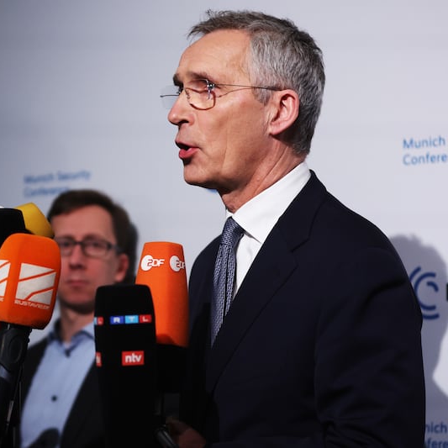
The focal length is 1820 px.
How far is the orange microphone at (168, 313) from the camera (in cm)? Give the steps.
Edges: (160, 241), (165, 393)
Actual span across the view ≈ 17.8 cm
Apparent span = √((165 - 160)² + (393 - 241)²) = 152 px
Depth = focal length · actual span / apparent span = 1820 · 17.8 / 152 = 213.1 cm
